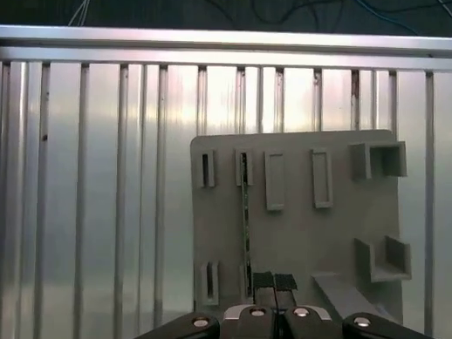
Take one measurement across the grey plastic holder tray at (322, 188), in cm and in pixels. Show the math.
Real size ≈ 20.5 cm
Edges: (194, 229), (398, 224)
Size in pixels = sqrt((398 - 194)^2 + (229 - 224)^2) = 204 px
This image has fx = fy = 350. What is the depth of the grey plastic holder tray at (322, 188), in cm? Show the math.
Distance = focal length * real size / size in pixels = 350 * 20.5 / 204 = 35.2 cm
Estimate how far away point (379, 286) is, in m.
0.346
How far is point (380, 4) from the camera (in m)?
1.218
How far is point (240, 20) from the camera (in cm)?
119.1
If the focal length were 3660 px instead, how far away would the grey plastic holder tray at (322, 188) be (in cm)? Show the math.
Distance = focal length * real size / size in pixels = 3660 * 20.5 / 204 = 367.8 cm
